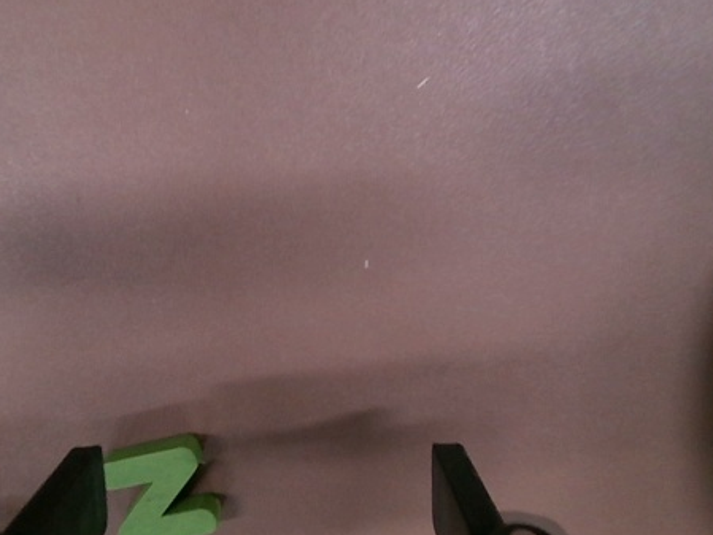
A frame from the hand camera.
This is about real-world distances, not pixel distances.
Between the spot at (313,253) and the spot at (397,472), the distance is 72 mm.
The estimated depth of the spot at (334,267) from the camera is 178 mm.
The nearer to the camera, of the spot at (466,508) and the spot at (397,472), is the spot at (466,508).
